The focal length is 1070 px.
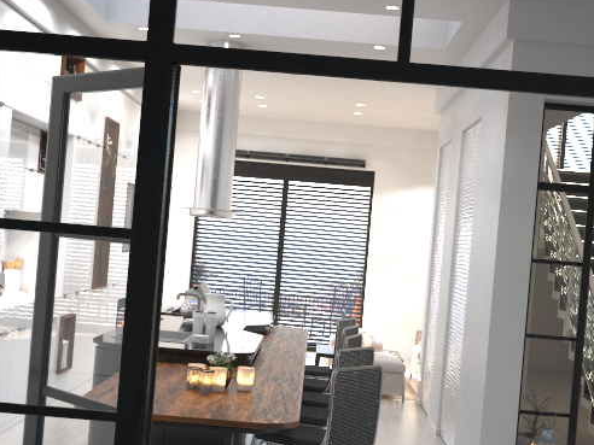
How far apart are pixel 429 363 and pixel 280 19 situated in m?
8.11

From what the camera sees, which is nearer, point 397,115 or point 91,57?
point 91,57

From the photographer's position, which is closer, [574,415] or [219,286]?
[574,415]

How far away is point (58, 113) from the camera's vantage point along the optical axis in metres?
3.00

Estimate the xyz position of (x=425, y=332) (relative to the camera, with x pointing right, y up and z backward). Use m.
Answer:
(1.34, -1.15, -11.15)

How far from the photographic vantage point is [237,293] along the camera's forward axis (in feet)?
52.2

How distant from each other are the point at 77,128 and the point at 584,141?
5.04 meters

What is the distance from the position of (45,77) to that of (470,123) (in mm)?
6352

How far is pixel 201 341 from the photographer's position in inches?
275

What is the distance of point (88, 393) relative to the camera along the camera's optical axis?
9.79 feet

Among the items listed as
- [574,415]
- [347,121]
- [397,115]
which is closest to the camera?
[574,415]

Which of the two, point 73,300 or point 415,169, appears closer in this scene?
point 73,300

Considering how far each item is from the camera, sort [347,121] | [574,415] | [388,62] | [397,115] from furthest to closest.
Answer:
[347,121], [397,115], [574,415], [388,62]

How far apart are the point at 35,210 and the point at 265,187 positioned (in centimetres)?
1276

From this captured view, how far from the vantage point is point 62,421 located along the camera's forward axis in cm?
298

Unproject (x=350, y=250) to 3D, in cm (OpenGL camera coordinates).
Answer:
(79, -41, -1569)

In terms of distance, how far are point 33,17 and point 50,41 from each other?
9cm

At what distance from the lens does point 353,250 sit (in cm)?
1569

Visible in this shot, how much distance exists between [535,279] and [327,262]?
867 centimetres

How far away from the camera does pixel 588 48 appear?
9.76ft

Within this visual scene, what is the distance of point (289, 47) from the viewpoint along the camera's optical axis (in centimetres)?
299

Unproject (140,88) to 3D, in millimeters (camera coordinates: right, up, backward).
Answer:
(-436, 373, -2997)

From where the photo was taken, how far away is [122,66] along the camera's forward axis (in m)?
3.00
